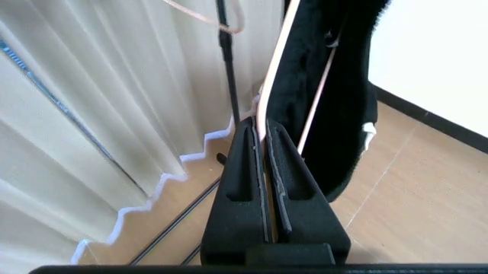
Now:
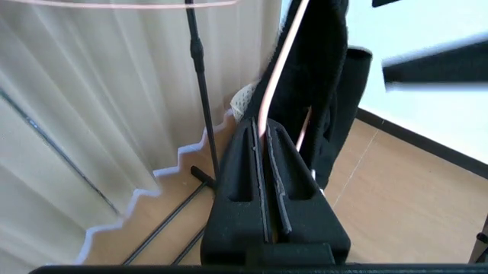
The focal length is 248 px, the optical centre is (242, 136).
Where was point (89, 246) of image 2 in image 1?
[121, 226]
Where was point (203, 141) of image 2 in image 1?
[230, 128]
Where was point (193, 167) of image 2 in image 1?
[219, 154]
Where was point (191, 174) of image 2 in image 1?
[217, 161]
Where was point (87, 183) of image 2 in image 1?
[117, 168]
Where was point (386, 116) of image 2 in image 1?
[431, 107]
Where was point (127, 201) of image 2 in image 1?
[155, 185]
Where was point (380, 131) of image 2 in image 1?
[422, 123]
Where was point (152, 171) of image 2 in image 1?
[179, 156]
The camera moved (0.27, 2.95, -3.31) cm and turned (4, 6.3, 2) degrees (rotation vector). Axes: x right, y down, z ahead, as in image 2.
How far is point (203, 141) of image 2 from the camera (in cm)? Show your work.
Same point in image 1: (230, 128)
Lens distortion: small
Without the rotation = (230, 128) rotated by (-4, -6.3, -2) degrees = (202, 146)
Shift in y = 146 - 141 = 5 px, too small to triangulate
Depth by eye ≈ 144.9 cm
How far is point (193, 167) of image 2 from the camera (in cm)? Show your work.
Same point in image 1: (219, 154)
Lens distortion: small
Without the rotation = (219, 154) rotated by (-4, -6.3, -2) degrees = (192, 173)
Shift in y = 173 - 167 = 6 px, too small to triangulate
Depth by eye ≈ 135.3 cm
